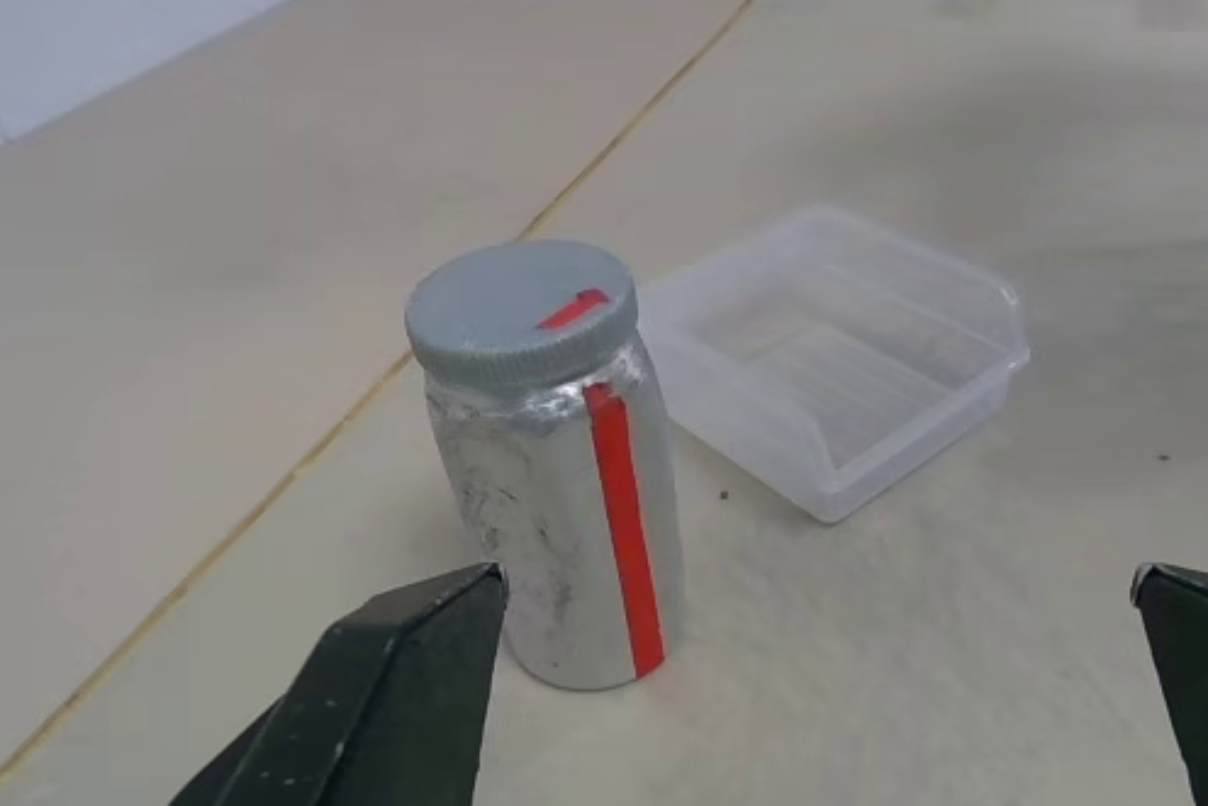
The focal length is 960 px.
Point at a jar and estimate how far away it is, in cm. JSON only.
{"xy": [541, 381], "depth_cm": 19.9}
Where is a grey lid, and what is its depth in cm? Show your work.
Location: (476, 317)
Edge pixels: (408, 328), (633, 300)
Size in pixels = sqrt((633 - 408)**2 + (328 - 300)**2) = 227 px
Physical size ~ 4.7 cm
Depth = focal length * physical size / size in pixels = 960 * 4.7 / 227 = 19.9 cm
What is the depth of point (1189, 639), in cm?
9.3
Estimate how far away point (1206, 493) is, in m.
0.29
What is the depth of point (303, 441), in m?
0.34
